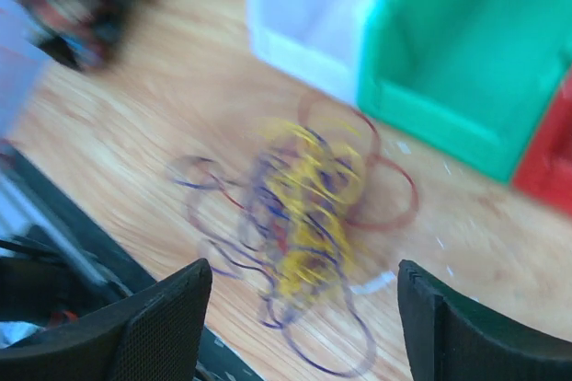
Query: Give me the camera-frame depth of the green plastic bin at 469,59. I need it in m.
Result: Around 0.300 m
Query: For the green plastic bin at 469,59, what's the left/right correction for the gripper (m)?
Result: Right: 0.119 m
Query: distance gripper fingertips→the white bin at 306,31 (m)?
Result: Around 0.291 m
